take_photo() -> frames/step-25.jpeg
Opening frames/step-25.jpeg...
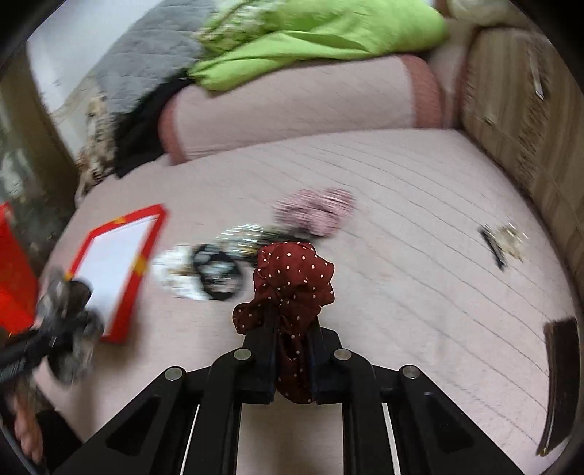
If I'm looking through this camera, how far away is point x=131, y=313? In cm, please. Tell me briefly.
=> The distance from the camera to point x=131, y=313 is 25.5 cm.
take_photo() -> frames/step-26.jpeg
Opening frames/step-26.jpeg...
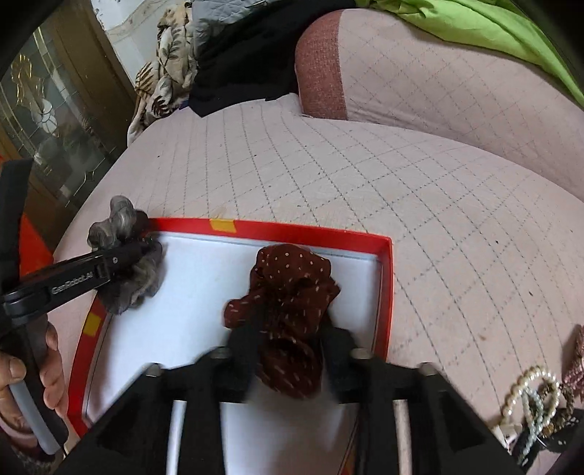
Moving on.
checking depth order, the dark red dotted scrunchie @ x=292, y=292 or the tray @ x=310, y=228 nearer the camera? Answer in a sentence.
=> From the camera's viewpoint, the closer of the dark red dotted scrunchie @ x=292, y=292 and the tray @ x=310, y=228 is the dark red dotted scrunchie.
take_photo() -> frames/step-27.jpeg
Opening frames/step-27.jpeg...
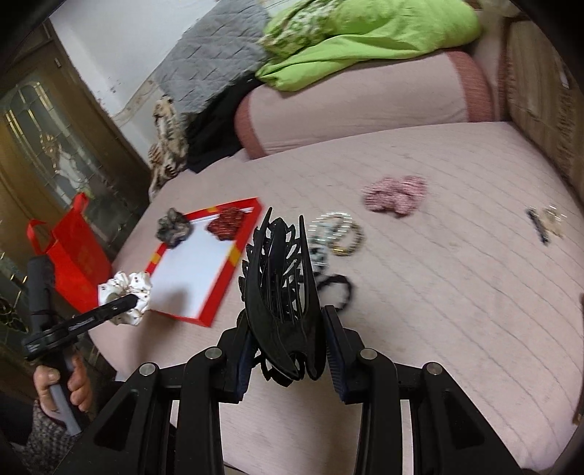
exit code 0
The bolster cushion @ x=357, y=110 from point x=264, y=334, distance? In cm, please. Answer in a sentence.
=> distance from the bolster cushion @ x=357, y=110 to point x=264, y=334 is roughly 59.0 cm
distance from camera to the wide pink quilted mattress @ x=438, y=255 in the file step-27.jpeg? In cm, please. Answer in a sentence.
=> The distance between the lens and the wide pink quilted mattress @ x=438, y=255 in the file step-27.jpeg is 22.9 cm.
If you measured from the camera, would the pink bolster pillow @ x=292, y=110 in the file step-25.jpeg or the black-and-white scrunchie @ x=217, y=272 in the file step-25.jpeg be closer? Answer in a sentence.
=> Out of the pink bolster pillow @ x=292, y=110 in the file step-25.jpeg and the black-and-white scrunchie @ x=217, y=272 in the file step-25.jpeg, closest to the camera is the black-and-white scrunchie.
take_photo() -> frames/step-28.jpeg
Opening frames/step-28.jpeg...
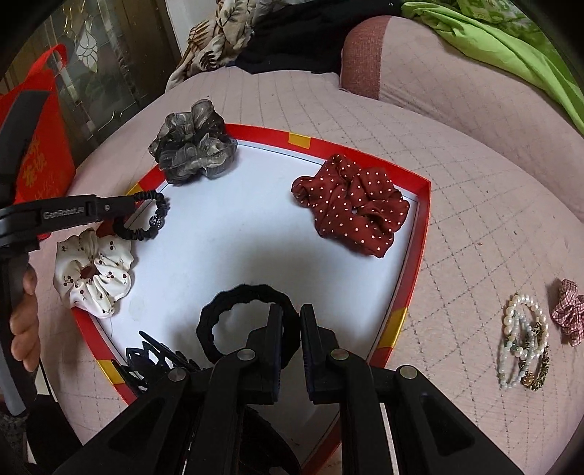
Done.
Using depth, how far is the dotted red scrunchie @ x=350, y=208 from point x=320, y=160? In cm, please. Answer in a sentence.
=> The Euclidean distance from the dotted red scrunchie @ x=350, y=208 to point x=320, y=160 measures 8.7 cm.
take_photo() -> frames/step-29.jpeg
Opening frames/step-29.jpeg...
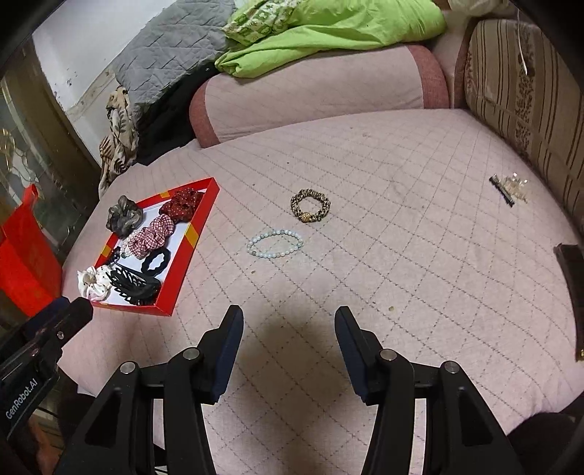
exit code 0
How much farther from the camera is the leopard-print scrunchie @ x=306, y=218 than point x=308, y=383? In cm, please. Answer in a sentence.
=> The leopard-print scrunchie @ x=306, y=218 is farther from the camera than point x=308, y=383 by 11.8 cm.
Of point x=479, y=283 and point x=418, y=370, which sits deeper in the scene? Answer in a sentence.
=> Checking point x=479, y=283 against point x=418, y=370, the farther from the camera turns out to be point x=479, y=283.
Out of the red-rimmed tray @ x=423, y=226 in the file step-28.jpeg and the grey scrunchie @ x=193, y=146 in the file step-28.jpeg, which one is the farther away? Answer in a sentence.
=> For the red-rimmed tray @ x=423, y=226 in the file step-28.jpeg versus the grey scrunchie @ x=193, y=146 in the file step-28.jpeg, the deeper object is the grey scrunchie.
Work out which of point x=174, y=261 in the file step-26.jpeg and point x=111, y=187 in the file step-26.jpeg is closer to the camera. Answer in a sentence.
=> When point x=174, y=261 in the file step-26.jpeg and point x=111, y=187 in the file step-26.jpeg are compared by distance to the camera, the closer is point x=174, y=261 in the file step-26.jpeg.
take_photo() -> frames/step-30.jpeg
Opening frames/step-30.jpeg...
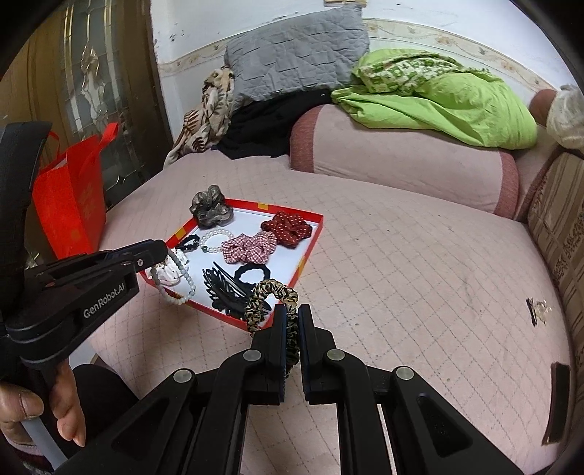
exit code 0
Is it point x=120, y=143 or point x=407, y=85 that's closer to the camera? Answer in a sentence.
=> Of the two, point x=120, y=143 and point x=407, y=85, the one nearest the camera is point x=407, y=85.
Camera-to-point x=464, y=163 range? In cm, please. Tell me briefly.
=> The distance from the camera to point x=464, y=163 is 46.6 cm.
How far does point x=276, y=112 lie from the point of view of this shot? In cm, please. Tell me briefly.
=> Looking through the camera, point x=276, y=112 is about 68.5 cm away.
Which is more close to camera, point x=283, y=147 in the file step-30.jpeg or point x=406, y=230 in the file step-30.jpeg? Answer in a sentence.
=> Of point x=283, y=147 in the file step-30.jpeg and point x=406, y=230 in the file step-30.jpeg, the lower depth value goes to point x=406, y=230 in the file step-30.jpeg.
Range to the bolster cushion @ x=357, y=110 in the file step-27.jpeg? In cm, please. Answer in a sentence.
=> The bolster cushion @ x=357, y=110 in the file step-27.jpeg sits 47.9 cm from the camera.
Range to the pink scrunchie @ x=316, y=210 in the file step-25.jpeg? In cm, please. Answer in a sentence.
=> The camera is separated from the pink scrunchie @ x=316, y=210 in the file step-25.jpeg by 25.8 cm.
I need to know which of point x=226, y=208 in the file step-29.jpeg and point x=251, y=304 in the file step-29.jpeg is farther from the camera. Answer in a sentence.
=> Checking point x=226, y=208 in the file step-29.jpeg against point x=251, y=304 in the file step-29.jpeg, the farther from the camera turns out to be point x=226, y=208 in the file step-29.jpeg.
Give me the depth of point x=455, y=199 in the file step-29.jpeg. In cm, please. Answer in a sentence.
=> Seen from the camera, point x=455, y=199 in the file step-29.jpeg lies at a depth of 23.8 cm.
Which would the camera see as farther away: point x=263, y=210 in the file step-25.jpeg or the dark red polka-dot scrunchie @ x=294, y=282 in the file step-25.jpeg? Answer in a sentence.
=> Of the two, point x=263, y=210 in the file step-25.jpeg and the dark red polka-dot scrunchie @ x=294, y=282 in the file step-25.jpeg, the farther is point x=263, y=210 in the file step-25.jpeg.
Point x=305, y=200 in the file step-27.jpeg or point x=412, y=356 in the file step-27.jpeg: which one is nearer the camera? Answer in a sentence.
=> Of point x=305, y=200 in the file step-27.jpeg and point x=412, y=356 in the file step-27.jpeg, the camera is closer to point x=412, y=356 in the file step-27.jpeg.
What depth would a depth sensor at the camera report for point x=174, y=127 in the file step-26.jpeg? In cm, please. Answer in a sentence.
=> The distance between the lens and point x=174, y=127 in the file step-26.jpeg is 42.3 cm.
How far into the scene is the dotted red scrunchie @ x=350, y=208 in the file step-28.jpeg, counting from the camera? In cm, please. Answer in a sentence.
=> The camera sees the dotted red scrunchie @ x=350, y=208 in the file step-28.jpeg at a depth of 15.1 cm.
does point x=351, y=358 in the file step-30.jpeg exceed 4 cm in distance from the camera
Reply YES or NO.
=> YES
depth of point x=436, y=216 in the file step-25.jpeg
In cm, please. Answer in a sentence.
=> Along the camera's viewing axis, point x=436, y=216 in the file step-25.jpeg is 24.6 cm out.
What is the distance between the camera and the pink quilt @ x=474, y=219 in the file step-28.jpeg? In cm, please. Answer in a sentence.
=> The z-distance from the camera to the pink quilt @ x=474, y=219 in the file step-28.jpeg is 17.2 cm.
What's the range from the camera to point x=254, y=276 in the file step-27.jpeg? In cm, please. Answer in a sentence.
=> The camera sees point x=254, y=276 in the file step-27.jpeg at a depth of 11.0 cm.
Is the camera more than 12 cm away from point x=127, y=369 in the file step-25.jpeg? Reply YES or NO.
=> YES
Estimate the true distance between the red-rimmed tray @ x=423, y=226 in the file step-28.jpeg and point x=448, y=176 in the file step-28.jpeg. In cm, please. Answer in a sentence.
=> From the red-rimmed tray @ x=423, y=226 in the file step-28.jpeg to point x=448, y=176 in the file step-28.jpeg it is 12.9 cm.
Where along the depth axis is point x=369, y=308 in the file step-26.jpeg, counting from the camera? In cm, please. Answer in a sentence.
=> The z-distance from the camera to point x=369, y=308 in the file step-26.jpeg is 14.3 cm.
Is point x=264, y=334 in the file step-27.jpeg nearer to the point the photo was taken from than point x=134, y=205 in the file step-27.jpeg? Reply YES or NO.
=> YES
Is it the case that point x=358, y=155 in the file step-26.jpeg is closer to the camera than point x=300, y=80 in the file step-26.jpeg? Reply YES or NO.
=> YES
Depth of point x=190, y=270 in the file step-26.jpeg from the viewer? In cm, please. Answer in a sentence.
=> Point x=190, y=270 in the file step-26.jpeg lies at roughly 18.8 cm from the camera.
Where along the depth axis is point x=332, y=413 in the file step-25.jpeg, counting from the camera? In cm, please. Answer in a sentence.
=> By my estimate, point x=332, y=413 in the file step-25.jpeg is 14.7 cm from the camera.
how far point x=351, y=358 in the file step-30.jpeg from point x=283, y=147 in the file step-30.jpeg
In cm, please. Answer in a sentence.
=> The 3D distance between point x=351, y=358 in the file step-30.jpeg and point x=283, y=147 in the file step-30.jpeg comes to 79.6 cm.
